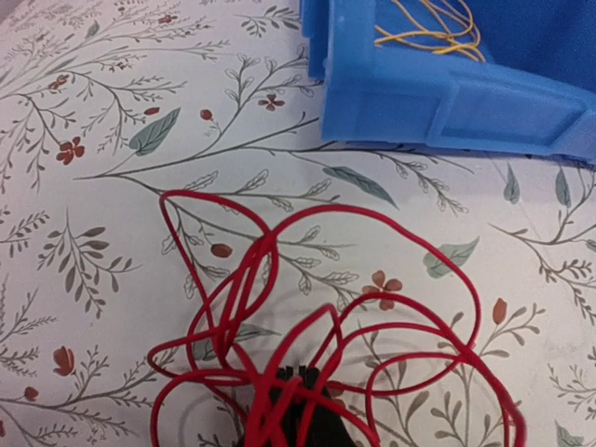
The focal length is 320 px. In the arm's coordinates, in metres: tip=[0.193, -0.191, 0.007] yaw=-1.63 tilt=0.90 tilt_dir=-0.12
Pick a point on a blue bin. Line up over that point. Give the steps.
Blue bin: at (526, 101)
Spot straight below the gripper: (295, 378)
Gap right in the image ≈ 0.083 m
Gap up in the image ≈ 0.085 m
Image right, in the arm's axes = (cos(yaw), sin(yaw)) = (cos(-1.63), sin(-1.63)) = (-0.059, -0.998)
Image up, in the arm's axes = (-sin(yaw), cos(yaw)) = (0.998, -0.059)
Move = gap right × image right + gap up × image up = 0.083 × (-0.059, -0.998) + 0.085 × (0.998, -0.059) = (0.080, -0.088) m
Target = tip + move = (0.193, -0.191) + (0.080, -0.088) = (0.273, -0.279) m
Length of the move = √(0.080² + (-0.088)²) = 0.119 m
Lined up to begin with (within 0.02 m)? 0.119 ≥ 0.02, so no
